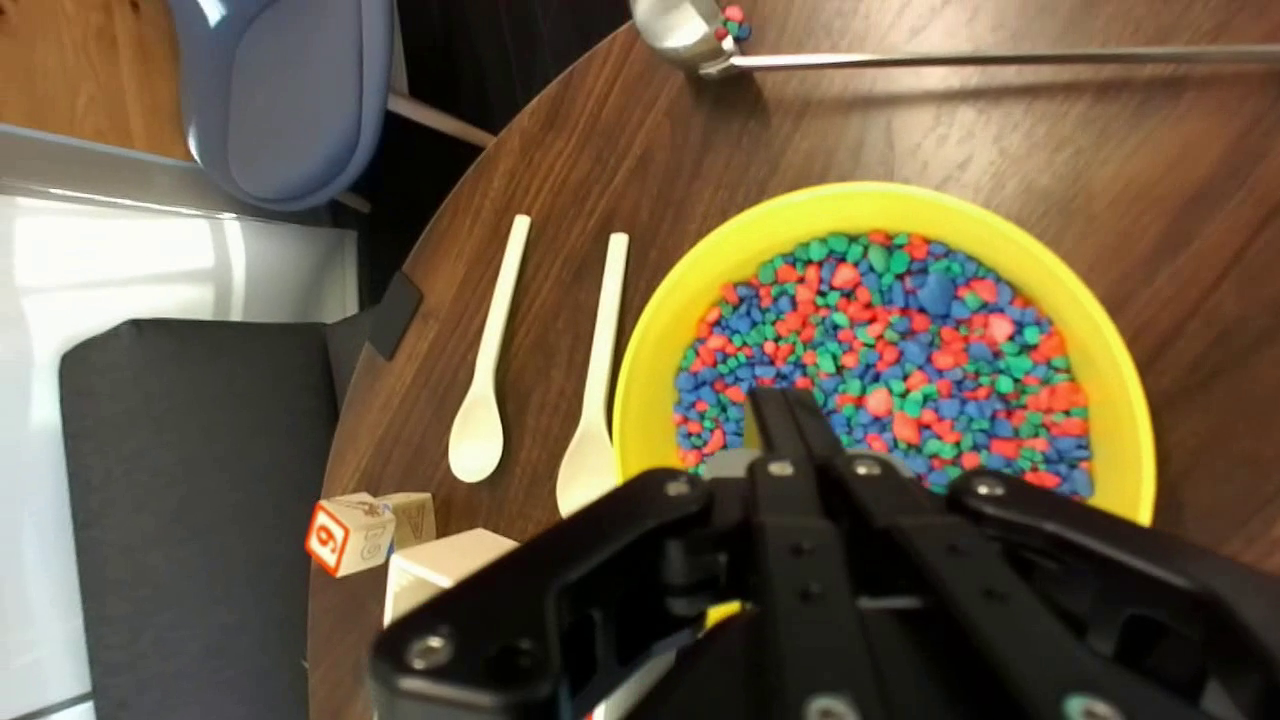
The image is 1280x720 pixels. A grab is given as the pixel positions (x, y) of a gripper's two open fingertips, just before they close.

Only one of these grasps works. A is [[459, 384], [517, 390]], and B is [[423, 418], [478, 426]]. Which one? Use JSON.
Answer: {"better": "A", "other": "finger_hits_object"}

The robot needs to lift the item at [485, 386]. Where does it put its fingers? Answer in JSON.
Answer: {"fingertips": [[468, 364], [518, 372]]}

